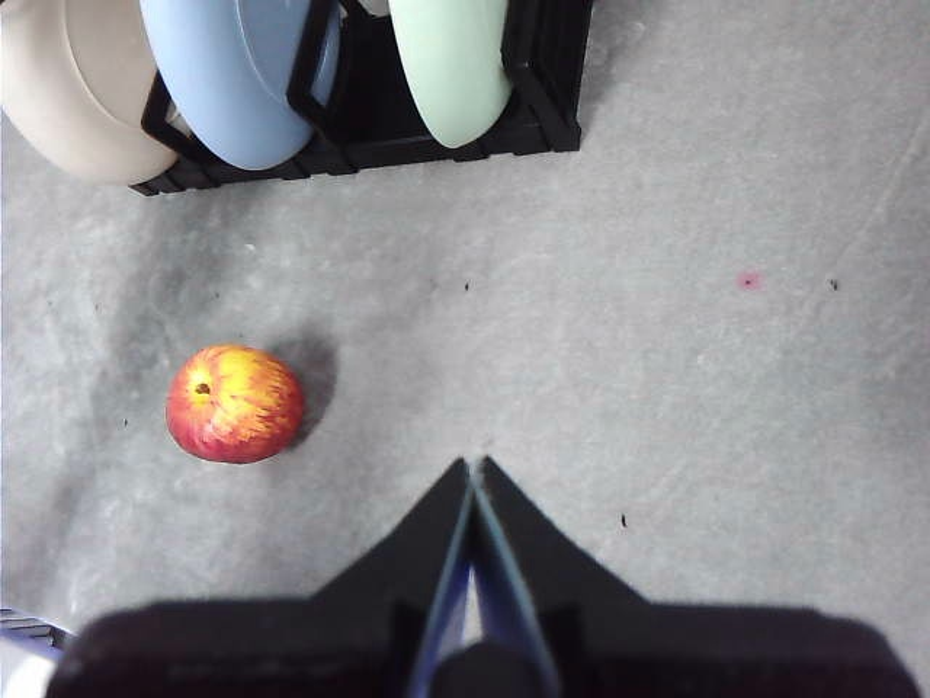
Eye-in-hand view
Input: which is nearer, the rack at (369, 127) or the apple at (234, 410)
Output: the apple
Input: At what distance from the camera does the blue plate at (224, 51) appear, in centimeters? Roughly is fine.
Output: 35 cm
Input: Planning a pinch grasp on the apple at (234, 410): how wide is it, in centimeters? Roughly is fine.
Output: 8 cm
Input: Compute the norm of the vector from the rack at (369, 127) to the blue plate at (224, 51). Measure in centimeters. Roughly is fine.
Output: 13 cm
